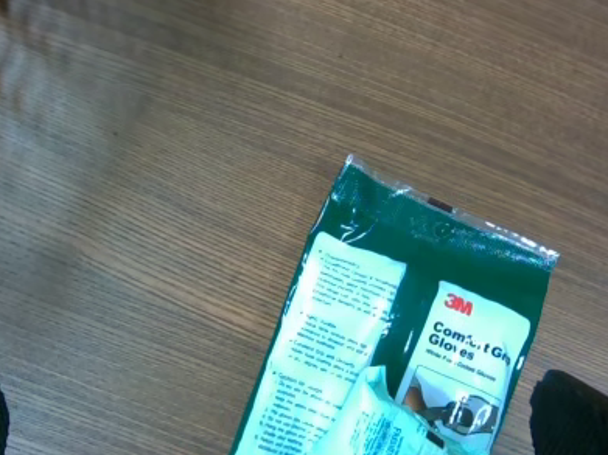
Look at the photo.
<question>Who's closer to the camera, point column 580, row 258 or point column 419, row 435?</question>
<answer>Point column 419, row 435</answer>
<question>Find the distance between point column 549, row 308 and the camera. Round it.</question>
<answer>12 inches</answer>
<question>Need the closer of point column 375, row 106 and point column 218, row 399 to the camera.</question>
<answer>Point column 218, row 399</answer>
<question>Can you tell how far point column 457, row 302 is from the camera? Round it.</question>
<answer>11 inches</answer>
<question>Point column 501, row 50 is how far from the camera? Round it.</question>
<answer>13 inches</answer>
